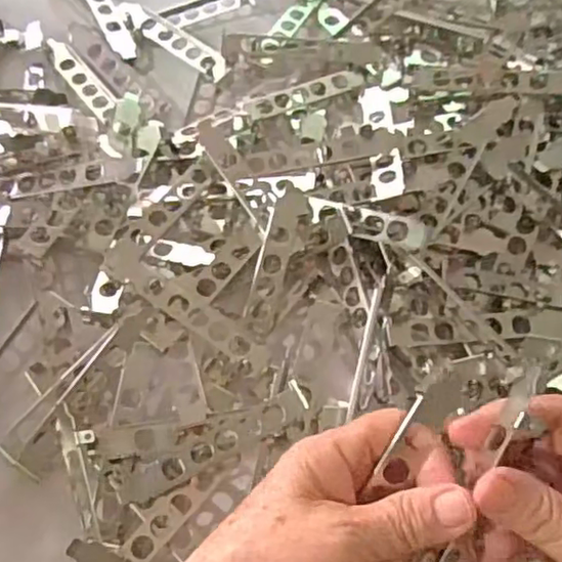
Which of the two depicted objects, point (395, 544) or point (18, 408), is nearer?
point (395, 544)

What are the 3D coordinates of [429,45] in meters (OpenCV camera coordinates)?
(0.112, -0.176, 0.530)

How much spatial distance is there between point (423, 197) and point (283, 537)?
0.27m

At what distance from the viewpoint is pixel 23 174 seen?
1.471 feet

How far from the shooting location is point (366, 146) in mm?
447

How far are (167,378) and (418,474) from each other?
0.537 ft

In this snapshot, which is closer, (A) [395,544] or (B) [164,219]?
(A) [395,544]

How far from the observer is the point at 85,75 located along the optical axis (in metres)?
0.52

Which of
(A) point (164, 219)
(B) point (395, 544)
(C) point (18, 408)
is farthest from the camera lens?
(A) point (164, 219)

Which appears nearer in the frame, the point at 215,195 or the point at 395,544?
the point at 395,544

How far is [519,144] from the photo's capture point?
0.47 metres

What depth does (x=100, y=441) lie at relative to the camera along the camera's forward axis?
1.183 ft

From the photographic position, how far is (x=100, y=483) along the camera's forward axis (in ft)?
1.15

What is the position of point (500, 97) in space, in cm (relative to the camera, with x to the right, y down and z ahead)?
(15.6, -12.8, 49.6)

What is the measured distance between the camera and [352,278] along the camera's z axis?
1.400 feet

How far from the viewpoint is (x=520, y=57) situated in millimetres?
503

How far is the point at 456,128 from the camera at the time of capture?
48.0cm

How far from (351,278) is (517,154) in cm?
14.7

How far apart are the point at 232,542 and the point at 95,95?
0.38m

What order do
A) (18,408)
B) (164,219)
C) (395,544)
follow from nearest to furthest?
1. (395,544)
2. (18,408)
3. (164,219)

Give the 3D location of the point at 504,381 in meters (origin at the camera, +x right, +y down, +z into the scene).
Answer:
(0.132, 0.061, 0.381)

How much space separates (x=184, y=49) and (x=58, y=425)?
312mm

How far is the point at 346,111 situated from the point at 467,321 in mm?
203
